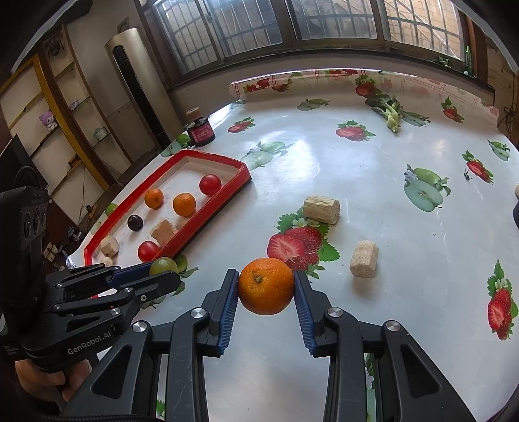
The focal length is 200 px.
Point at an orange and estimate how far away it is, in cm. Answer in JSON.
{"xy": [266, 285], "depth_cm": 10.5}
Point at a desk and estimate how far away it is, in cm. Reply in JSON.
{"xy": [373, 181], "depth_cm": 23.1}
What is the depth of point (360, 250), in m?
0.160
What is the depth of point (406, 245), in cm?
16.7
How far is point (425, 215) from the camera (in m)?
0.179
